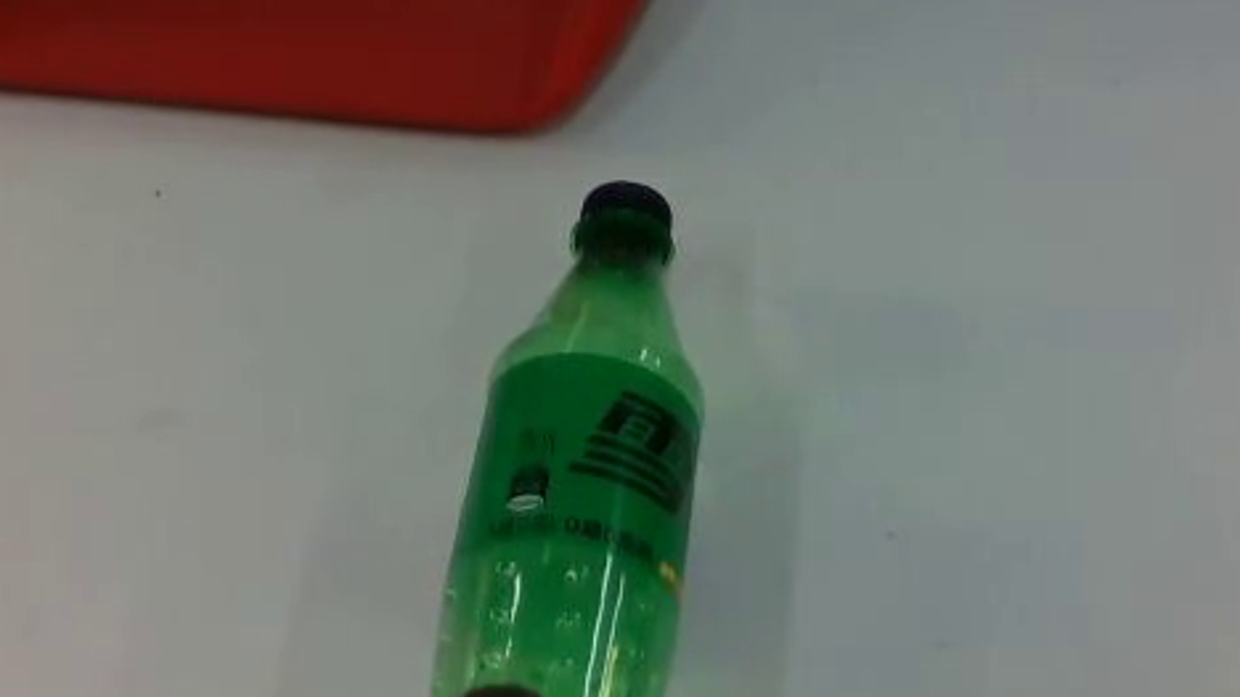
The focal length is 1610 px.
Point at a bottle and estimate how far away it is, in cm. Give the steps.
Location: (573, 531)
Endpoints: (453, 548), (682, 572)
Size in pixels = sqrt((682 - 453)**2 + (572 - 548)**2) = 230 px
True size ~ 5.8 cm
Distance from the camera = focal length * true size / size in pixels = 1610 * 5.8 / 230 = 40.6 cm
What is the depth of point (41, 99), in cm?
58.5
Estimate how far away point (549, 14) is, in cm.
60.7
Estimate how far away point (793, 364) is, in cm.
50.2
